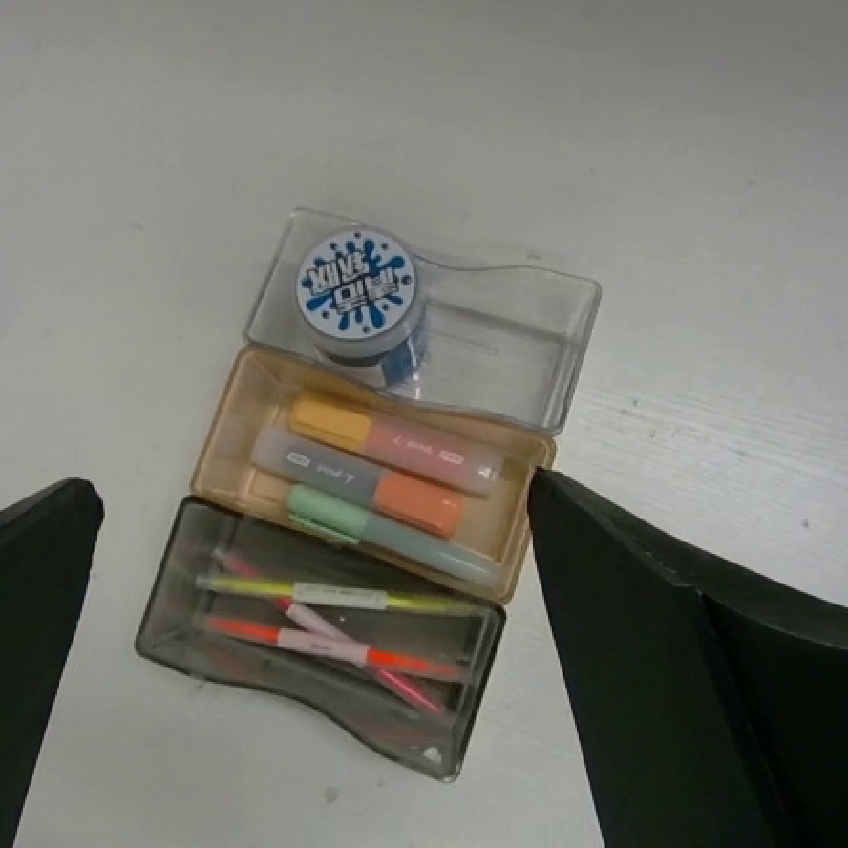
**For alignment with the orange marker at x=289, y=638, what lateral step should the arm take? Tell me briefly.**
Should be 2.0 cm to the left.

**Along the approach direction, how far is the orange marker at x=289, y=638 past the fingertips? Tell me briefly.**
Around 7.2 cm forward.

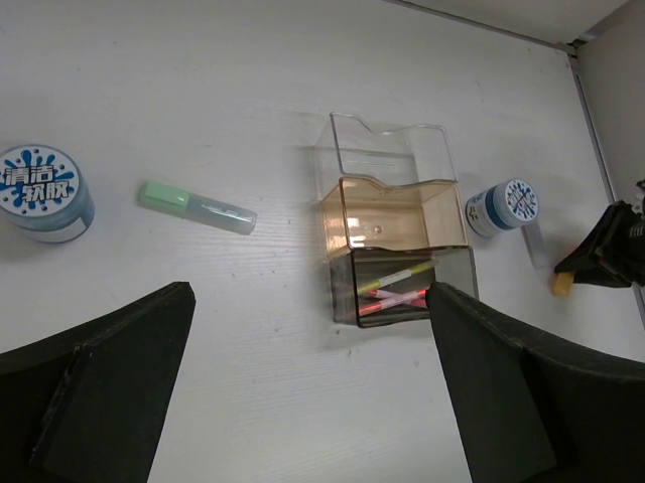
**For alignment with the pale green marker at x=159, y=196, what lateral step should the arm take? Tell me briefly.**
Should be 15.6 cm to the left.

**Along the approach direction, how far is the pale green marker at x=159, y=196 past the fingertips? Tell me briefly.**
Around 20.0 cm forward.

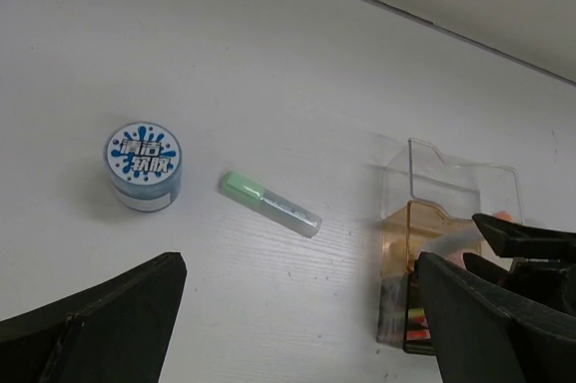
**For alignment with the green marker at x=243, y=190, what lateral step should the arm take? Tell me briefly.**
Should be 6.9 cm to the left.

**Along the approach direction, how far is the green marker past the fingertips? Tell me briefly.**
Around 20.1 cm forward.

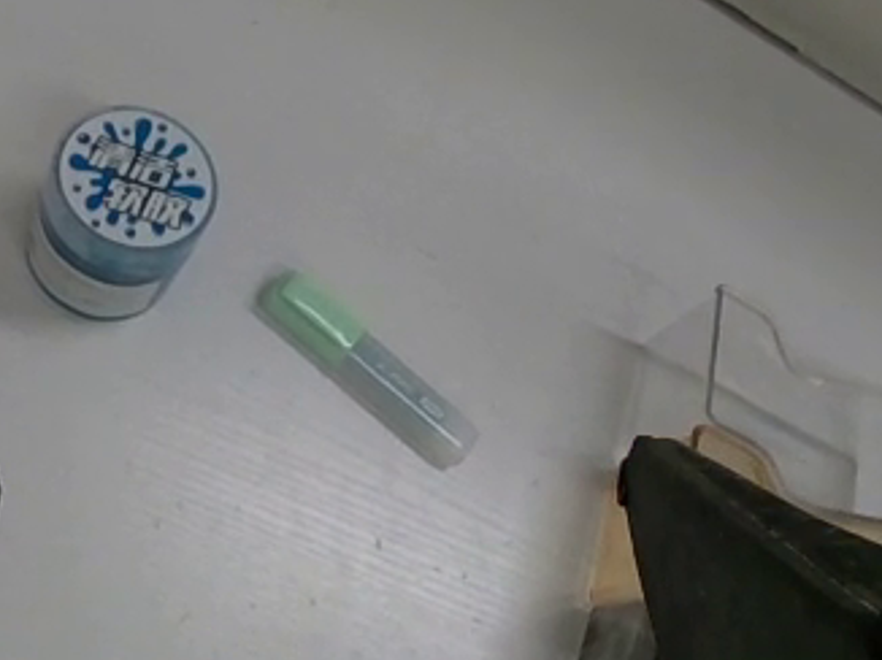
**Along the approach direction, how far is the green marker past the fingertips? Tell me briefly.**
Around 22.4 cm forward.

